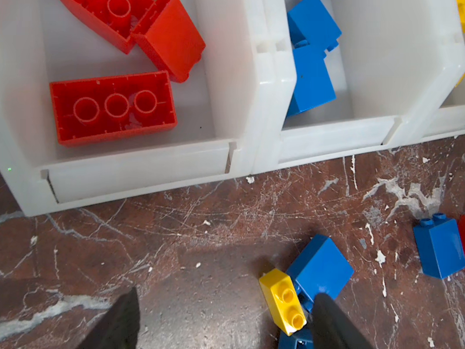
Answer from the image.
The true width of the blue lego at [440, 254] is 3.6 cm.
Comparing how far the blue lego at [440, 254] and the yellow brick at [277, 284] are from the camera, the nearer is the yellow brick.
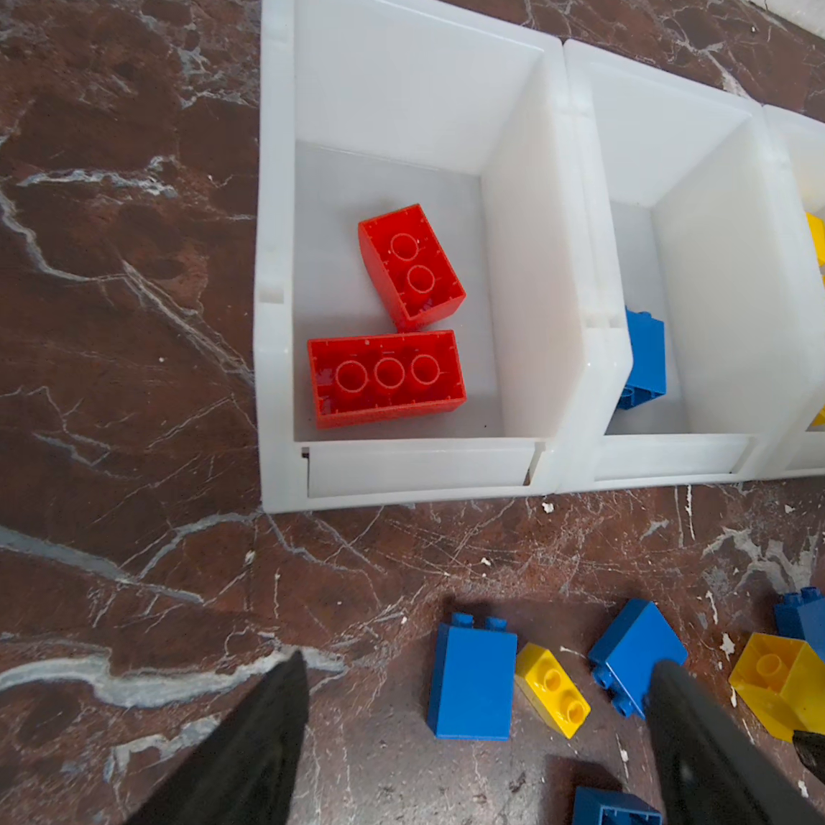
The true width of the red lego at [418, 287] is 3.6 cm.
Comparing how far the blue brick at [806, 614] and the blue lego at [476, 652] are from the camera, the nearer is the blue lego.
